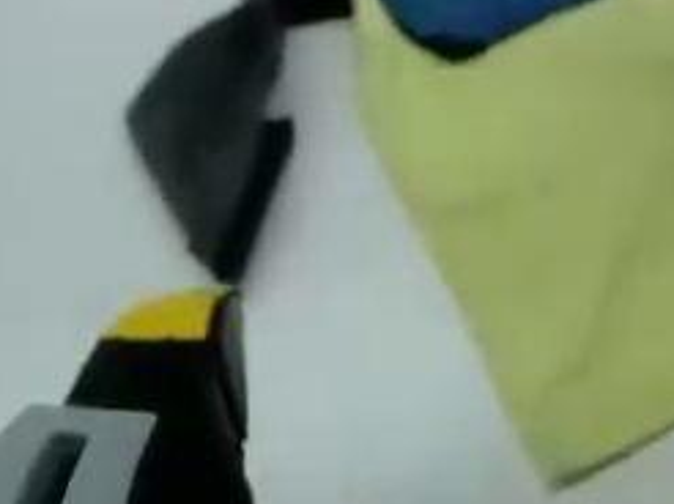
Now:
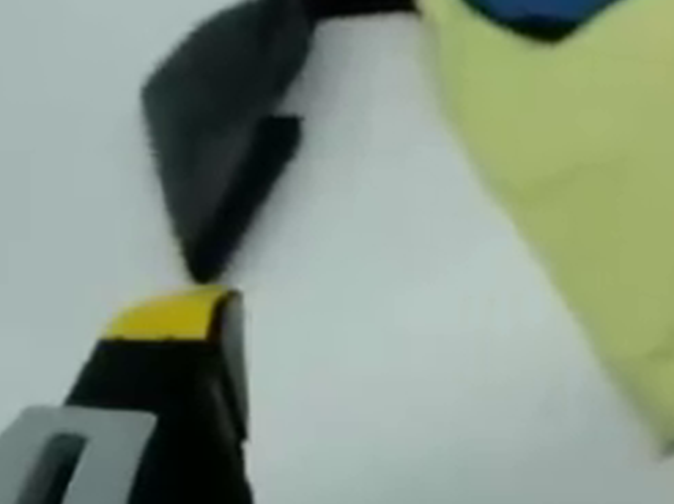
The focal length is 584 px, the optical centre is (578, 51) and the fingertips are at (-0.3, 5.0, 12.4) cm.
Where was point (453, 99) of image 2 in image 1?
[377, 121]
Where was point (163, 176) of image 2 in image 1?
[158, 185]
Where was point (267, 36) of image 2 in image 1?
[250, 47]
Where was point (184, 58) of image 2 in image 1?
[164, 76]
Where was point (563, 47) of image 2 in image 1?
[488, 67]
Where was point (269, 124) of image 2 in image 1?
[269, 128]
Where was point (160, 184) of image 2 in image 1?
[155, 193]
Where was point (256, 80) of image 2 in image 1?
[241, 91]
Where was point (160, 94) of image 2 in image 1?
[145, 109]
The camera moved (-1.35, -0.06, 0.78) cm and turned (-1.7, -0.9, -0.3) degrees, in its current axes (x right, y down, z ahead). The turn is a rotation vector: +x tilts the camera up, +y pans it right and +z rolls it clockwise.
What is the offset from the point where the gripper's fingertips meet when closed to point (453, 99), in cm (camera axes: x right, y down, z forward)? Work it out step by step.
In image 1: (377, 121)
Lens distortion: too large to triangulate
Estimated depth: about 26.3 cm
Right of the camera = (x - centre x) * depth / focal length = (453 - 578) * 26.3 / 584 = -5.6 cm
Down from the camera = (y - centre y) * depth / focal length = (99 - 51) * 26.3 / 584 = 2.2 cm
From the fingertips = (right, down, depth) - fingertips = (-5.6, 2.2, 26.3) - (-0.3, 5.0, 12.4) = (-5.3, -2.8, 13.9) cm
If I closed now, would that point be between the fingertips? no
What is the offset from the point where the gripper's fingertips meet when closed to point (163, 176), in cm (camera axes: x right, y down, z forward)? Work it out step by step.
In image 1: (158, 185)
Lens distortion: too large to triangulate
Estimated depth: about 19.4 cm
Right of the camera: about -17.3 cm
Down from the camera: about 5.2 cm
From the fingertips = (right, down, depth) - fingertips = (-17.3, 5.2, 19.4) - (-0.3, 5.0, 12.4) = (-17.0, 0.2, 7.0) cm
If I closed now, would that point be between the fingertips? no
